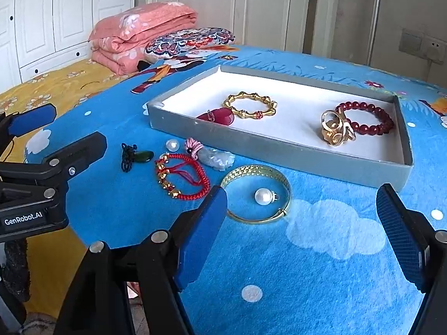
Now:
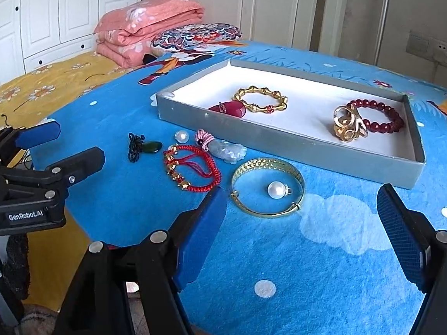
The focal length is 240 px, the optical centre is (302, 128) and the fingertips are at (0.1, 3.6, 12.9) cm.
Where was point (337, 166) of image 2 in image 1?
[325, 171]
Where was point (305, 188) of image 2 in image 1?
[292, 194]
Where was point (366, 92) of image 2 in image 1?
[356, 94]
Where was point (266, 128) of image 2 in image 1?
[253, 135]
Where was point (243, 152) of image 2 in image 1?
[231, 159]
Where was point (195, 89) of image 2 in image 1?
[185, 97]
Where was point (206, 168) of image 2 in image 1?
[195, 176]
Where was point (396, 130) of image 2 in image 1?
[385, 131]
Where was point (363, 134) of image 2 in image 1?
[352, 138]
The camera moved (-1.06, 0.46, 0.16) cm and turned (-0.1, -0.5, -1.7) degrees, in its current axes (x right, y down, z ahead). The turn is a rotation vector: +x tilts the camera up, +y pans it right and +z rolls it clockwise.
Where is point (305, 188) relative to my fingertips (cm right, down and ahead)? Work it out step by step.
In image 1: (292, 194)
Lens distortion: small
Without the rotation = (292, 194) rotated by (0.1, 0.5, 1.7) degrees = (292, 193)
Shift in x = 292 - 305 = -13 px
Pixels from centre = 292 - 302 = -10 px
Depth = (focal length × move right - pixels from centre × move ahead) / shift = (240 × (-1.06) - (-10) × 0.16) / (-13) = (-254.4 - (-1.6)) / (-13) = -252.8 / (-13) = 19.4 cm
Right of the camera ≈ 0.2 cm
Down from the camera ≈ 5.0 cm
Offset = (right, down, depth) - fingertips = (0.2, 5.0, 19.4) - (0.1, 3.6, 12.9) = (0.1, 1.4, 6.5) cm
Would closing now pinch that exact spot? no
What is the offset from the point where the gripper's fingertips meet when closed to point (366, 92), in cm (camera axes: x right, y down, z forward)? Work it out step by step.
In image 1: (356, 94)
Lens distortion: small
Without the rotation = (356, 94) rotated by (0.1, 0.5, 1.7) degrees = (359, 95)
Shift in x = 359 - 366 = -7 px, too small to triangulate
Estimated depth ≈ 34.1 cm
Right of the camera ≈ 9.5 cm
Down from the camera ≈ -5.3 cm
Offset = (right, down, depth) - fingertips = (9.5, -5.3, 34.1) - (0.1, 3.6, 12.9) = (9.4, -8.9, 21.2) cm
Would closing now pinch that exact spot? no
